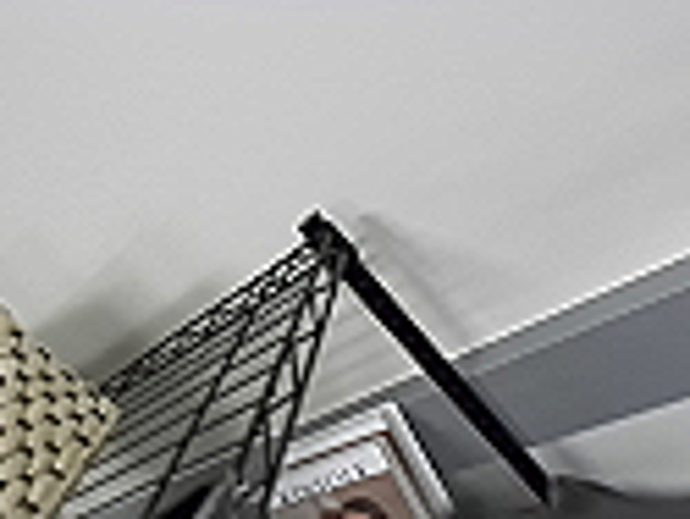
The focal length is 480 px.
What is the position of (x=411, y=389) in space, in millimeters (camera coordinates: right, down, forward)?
(76, 149, 559)

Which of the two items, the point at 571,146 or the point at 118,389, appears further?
the point at 118,389

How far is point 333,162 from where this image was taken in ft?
1.540

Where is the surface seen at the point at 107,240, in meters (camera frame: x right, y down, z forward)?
(-0.285, -0.023, 0.562)

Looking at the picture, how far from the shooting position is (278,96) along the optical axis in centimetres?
44.9

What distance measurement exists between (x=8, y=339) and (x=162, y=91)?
266mm

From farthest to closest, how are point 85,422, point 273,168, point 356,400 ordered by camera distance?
point 356,400, point 273,168, point 85,422

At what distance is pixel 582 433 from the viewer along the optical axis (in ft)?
1.828

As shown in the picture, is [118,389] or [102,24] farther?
[118,389]

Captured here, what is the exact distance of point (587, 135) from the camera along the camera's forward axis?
1.382ft

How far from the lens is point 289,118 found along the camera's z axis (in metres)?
0.457

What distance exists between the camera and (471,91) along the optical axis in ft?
1.377

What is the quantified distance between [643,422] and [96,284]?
659 millimetres

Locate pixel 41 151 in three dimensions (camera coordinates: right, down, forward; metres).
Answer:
(-0.341, -0.121, 0.521)

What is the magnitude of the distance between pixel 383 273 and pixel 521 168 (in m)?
0.170

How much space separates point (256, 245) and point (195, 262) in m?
0.082

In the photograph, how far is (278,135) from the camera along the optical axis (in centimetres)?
46.6

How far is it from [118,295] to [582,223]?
53.2 cm

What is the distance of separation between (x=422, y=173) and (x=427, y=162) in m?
0.012

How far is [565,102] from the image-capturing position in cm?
41.2

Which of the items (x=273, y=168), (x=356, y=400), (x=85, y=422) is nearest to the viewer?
(x=85, y=422)

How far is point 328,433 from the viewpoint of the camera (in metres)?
0.558
